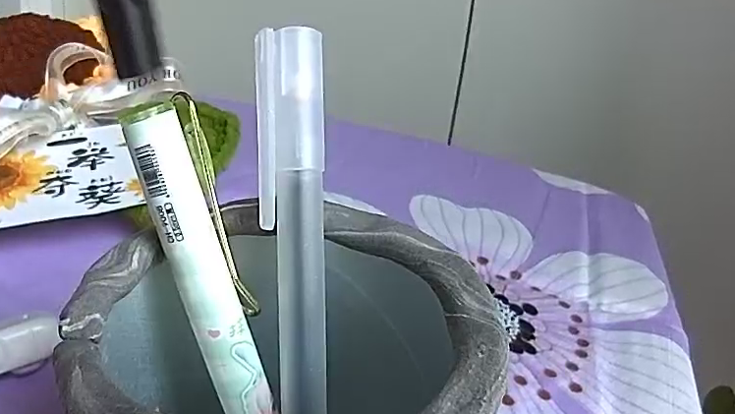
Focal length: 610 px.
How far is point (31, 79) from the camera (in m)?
0.355
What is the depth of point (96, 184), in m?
0.286
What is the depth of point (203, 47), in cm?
68.1
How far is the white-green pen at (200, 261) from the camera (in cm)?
10.8
